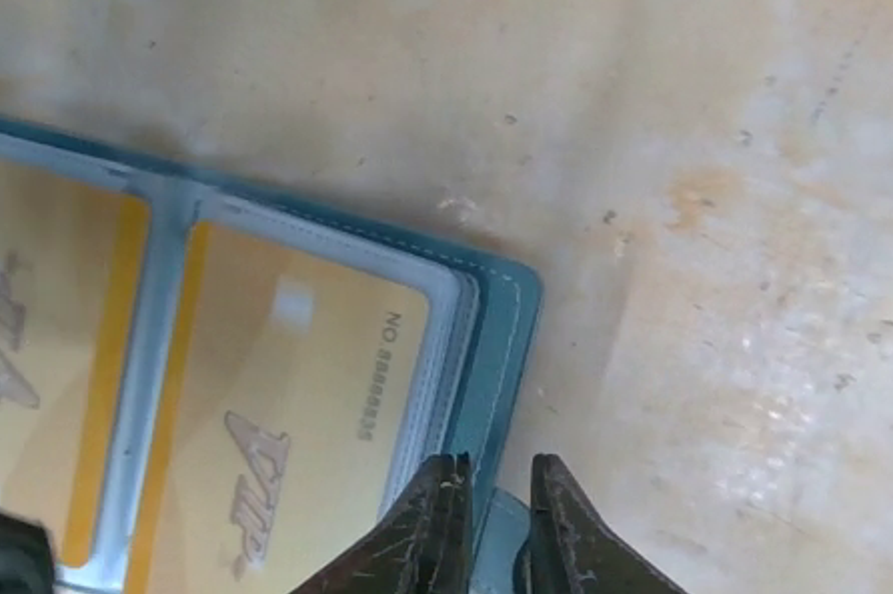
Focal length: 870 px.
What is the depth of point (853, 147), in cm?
17.5
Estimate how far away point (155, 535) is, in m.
0.179
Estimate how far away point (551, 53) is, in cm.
17.6
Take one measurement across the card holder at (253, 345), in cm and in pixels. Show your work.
Actual span ≈ 9.4 cm
Edges: (87, 588), (197, 168)
Apparent span = √((197 - 87)² + (588 - 168)²) = 434 px
